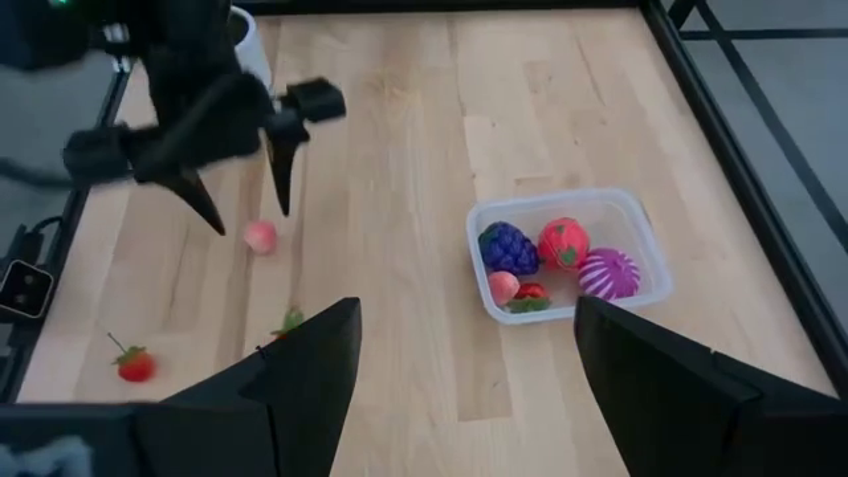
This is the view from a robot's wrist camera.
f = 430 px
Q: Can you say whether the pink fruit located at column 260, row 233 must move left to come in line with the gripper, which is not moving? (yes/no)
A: No
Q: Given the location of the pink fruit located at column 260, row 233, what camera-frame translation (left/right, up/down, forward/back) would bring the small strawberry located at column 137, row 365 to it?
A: 8.7cm right / 11.3cm up / 5.1cm forward
